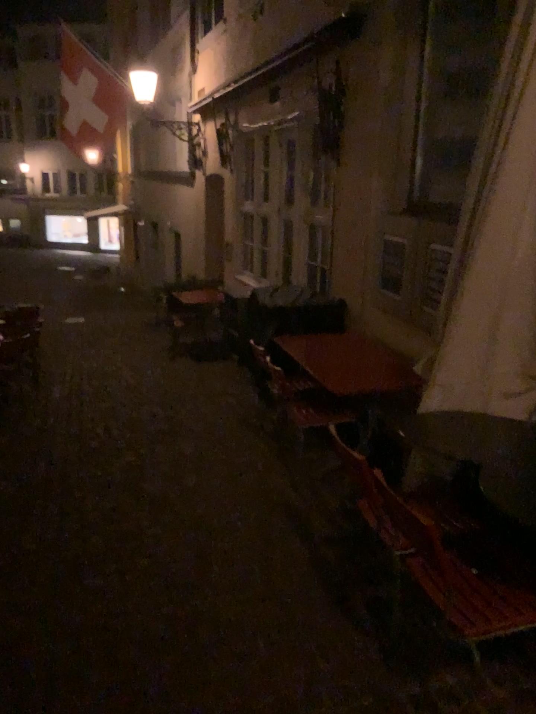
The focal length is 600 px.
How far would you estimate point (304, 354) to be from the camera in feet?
14.3

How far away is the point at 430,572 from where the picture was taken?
1980mm

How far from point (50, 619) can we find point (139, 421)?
2.57 metres

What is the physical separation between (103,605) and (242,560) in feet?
2.19

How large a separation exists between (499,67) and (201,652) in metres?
2.76

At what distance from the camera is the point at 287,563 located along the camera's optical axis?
9.33 feet

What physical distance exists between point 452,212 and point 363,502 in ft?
7.53

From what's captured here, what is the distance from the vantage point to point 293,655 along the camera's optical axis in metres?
2.23

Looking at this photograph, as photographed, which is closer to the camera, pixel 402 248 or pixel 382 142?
pixel 402 248

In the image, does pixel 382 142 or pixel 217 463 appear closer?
pixel 217 463

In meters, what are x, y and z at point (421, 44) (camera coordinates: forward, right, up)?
(4.18, 1.08, 2.12)

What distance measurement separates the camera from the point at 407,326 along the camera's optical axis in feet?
14.0

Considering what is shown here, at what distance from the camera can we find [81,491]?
3.71 metres

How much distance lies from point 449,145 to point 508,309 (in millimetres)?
1649

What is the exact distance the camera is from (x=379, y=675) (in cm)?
212

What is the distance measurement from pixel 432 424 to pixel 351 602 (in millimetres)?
829

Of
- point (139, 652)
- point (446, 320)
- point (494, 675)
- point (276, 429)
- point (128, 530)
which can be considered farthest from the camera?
point (276, 429)

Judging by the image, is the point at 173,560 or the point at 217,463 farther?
the point at 217,463

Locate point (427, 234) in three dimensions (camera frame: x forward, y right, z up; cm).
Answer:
(399, 107, 77)

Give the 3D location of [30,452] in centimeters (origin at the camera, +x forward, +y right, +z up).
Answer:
(439, -173, -75)

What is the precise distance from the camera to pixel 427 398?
2748mm

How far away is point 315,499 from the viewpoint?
3.52m

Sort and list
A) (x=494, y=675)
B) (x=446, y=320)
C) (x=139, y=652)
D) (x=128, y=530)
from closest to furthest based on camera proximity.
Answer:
(x=494, y=675) → (x=139, y=652) → (x=446, y=320) → (x=128, y=530)
